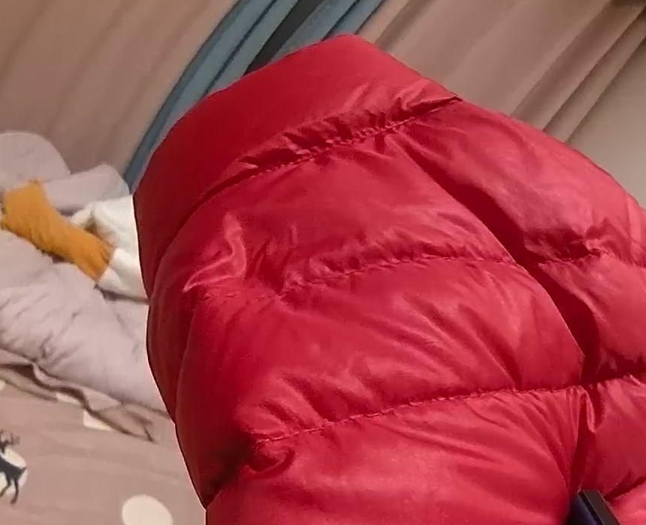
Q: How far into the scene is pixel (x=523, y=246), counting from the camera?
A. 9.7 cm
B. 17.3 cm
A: A
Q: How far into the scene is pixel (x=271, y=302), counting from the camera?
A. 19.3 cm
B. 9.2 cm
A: B
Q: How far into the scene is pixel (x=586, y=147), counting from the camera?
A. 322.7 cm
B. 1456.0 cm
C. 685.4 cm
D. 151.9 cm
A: D
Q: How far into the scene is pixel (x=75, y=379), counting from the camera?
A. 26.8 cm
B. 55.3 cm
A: B
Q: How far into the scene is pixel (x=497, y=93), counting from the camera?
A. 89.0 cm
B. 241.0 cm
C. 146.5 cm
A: C
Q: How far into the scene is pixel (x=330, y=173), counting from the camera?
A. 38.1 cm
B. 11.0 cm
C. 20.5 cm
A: B
